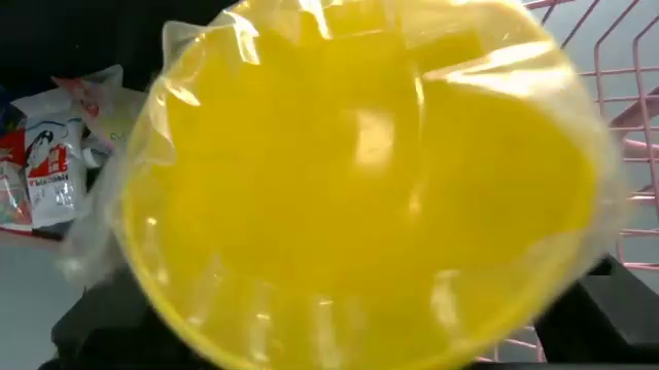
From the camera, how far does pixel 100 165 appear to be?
0.515 m

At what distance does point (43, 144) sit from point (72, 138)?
2.55 inches

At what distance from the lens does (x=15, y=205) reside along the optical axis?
1.812 feet

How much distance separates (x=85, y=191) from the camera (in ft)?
1.679

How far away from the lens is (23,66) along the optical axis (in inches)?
23.87

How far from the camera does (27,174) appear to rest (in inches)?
20.87

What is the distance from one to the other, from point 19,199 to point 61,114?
16.3 centimetres

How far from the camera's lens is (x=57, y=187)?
0.506 m

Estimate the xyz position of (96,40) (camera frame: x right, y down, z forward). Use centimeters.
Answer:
(-33.8, -21.1, 49.3)

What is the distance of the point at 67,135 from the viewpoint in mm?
502

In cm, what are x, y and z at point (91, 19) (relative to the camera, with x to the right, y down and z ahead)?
(-31.6, -22.1, 45.1)

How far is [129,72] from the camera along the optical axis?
555 millimetres

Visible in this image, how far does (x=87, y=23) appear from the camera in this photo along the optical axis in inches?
18.19

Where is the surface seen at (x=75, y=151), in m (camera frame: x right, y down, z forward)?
(-0.375, -0.049, 0.502)
